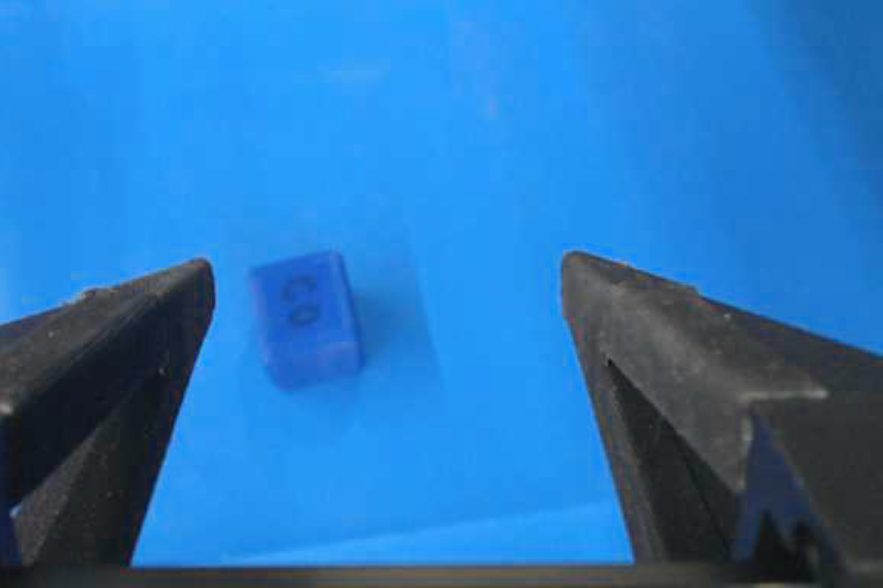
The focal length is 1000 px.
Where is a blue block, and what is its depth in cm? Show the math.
Location: (303, 302)
Opposite edges: (291, 259), (319, 379)
Span in pixels = √((319 − 291)² + (379 − 259)²) = 123 px
Physical span ≈ 5.0 cm
Depth = focal length × physical span ÷ span in pixels = 1000 × 5.0 ÷ 123 = 40.7 cm
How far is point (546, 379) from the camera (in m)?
0.417
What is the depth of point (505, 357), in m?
0.421
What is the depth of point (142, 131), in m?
0.470
